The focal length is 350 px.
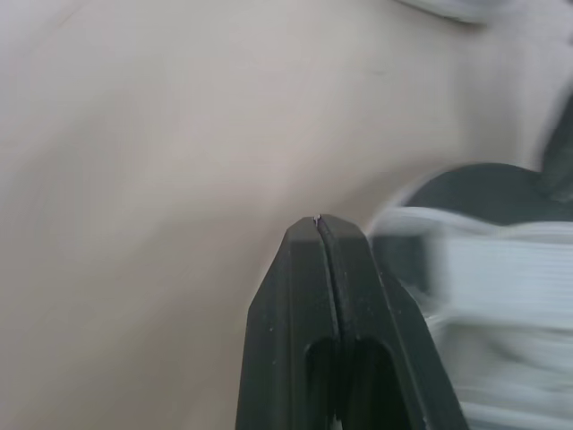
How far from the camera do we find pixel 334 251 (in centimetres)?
6.9

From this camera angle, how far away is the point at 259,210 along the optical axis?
0.14 metres

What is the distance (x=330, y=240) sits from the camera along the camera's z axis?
7.2 cm

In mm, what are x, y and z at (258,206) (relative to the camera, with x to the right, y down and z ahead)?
(-12, -3, 146)

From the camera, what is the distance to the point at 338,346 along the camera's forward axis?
57 mm

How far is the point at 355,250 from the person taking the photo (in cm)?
7.0

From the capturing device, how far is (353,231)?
3.02 inches

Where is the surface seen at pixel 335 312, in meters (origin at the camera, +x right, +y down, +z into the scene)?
(0.008, 0.017, 0.060)

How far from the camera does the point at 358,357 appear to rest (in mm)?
56

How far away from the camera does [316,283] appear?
0.06 m

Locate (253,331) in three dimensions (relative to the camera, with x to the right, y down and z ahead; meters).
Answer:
(-0.006, 0.020, 0.059)

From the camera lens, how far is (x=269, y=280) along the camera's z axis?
0.07 m
